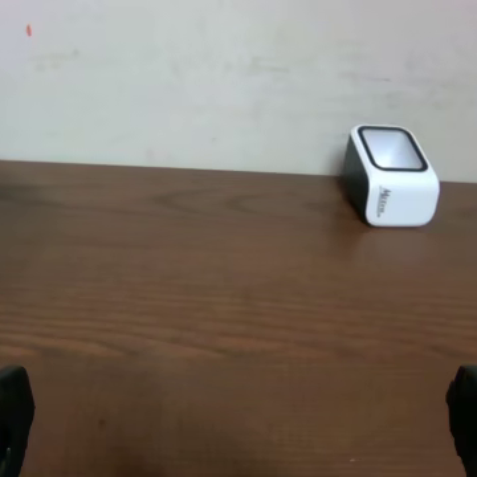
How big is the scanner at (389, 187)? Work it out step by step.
True size ≈ 12.6 cm
Edges: (389, 126), (389, 227)
Size in pixels = 227 − 126 = 101 px
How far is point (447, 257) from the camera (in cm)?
45.9
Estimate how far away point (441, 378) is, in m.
0.318
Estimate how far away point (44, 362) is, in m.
0.293
